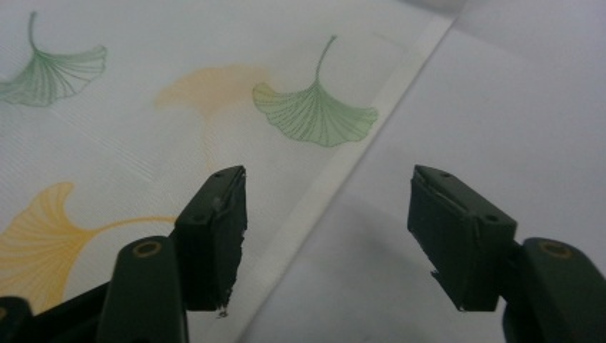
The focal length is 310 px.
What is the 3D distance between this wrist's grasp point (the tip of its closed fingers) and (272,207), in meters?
0.041

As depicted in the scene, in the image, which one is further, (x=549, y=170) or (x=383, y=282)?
(x=549, y=170)

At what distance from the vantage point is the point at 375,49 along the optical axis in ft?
0.583

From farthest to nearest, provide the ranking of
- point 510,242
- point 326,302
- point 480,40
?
point 480,40 → point 326,302 → point 510,242

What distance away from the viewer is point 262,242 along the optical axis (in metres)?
0.138

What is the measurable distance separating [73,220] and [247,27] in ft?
0.465

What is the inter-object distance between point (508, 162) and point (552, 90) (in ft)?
0.183

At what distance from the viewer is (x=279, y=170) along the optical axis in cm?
15.3

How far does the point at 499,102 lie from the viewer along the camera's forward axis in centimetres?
16.4

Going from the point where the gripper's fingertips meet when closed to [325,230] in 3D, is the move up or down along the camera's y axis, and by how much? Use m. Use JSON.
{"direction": "down", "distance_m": 0.020}

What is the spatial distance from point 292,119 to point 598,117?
0.161 metres

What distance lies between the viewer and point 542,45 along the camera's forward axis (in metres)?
0.180

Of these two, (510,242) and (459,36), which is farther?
(459,36)

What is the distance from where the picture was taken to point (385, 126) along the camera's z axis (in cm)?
15.8

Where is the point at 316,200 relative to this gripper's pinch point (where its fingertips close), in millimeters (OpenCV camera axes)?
(-2, 7, 32)

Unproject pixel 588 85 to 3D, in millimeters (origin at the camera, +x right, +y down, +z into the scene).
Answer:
(158, -48, 171)

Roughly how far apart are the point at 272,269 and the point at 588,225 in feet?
0.475

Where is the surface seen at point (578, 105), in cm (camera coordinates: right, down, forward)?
(14.8, -3.5, 16.6)

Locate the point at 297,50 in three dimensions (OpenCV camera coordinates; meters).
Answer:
(-0.003, -0.070, 0.180)

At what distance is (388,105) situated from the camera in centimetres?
16.3

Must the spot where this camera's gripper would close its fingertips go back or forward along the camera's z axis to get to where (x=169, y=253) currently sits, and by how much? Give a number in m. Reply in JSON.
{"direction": "back", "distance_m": 0.048}

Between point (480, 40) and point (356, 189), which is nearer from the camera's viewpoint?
point (356, 189)

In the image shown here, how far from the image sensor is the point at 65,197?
0.504 ft

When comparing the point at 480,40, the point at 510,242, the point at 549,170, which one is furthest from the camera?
the point at 480,40

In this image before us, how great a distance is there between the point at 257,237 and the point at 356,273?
0.150 ft

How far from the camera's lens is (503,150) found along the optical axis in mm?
154

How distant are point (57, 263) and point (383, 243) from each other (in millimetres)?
149
